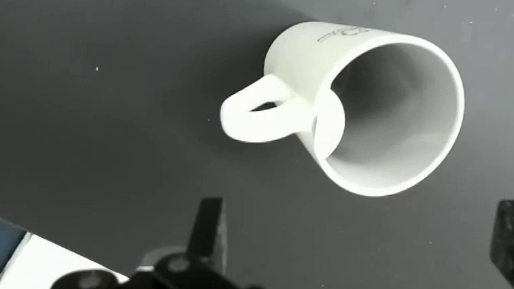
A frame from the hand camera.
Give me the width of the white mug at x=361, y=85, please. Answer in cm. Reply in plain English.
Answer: The white mug at x=361, y=85 is approximately 7.1 centimetres in width.
